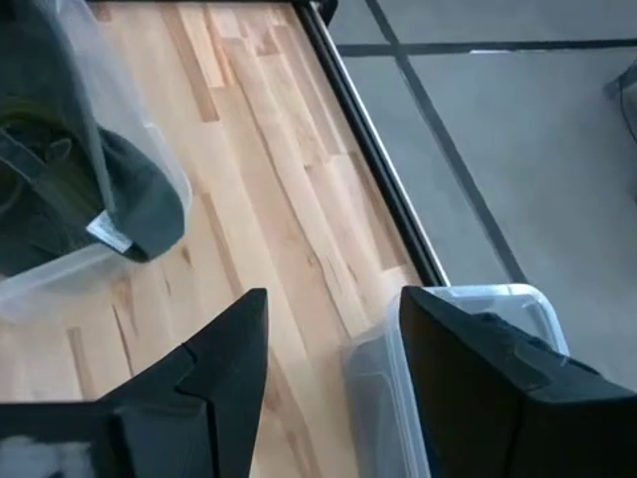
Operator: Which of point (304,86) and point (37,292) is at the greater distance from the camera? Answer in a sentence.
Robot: Of the two, point (304,86) and point (37,292), the farther is point (304,86).
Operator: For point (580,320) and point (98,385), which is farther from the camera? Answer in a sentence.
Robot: As for point (580,320) and point (98,385), the farther away is point (580,320).
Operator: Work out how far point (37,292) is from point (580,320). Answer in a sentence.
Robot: Measured point to point, point (37,292) and point (580,320) are 1.94 metres apart.
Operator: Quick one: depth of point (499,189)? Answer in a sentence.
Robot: The z-distance from the camera to point (499,189) is 1.89 metres.
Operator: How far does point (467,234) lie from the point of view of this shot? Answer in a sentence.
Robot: The range from the camera to point (467,234) is 1.73 metres.
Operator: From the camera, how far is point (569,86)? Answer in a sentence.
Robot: The camera depth at point (569,86) is 2.36 metres.
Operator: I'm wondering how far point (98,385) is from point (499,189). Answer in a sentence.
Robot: The actual distance between point (499,189) and point (98,385) is close to 1.83 metres.
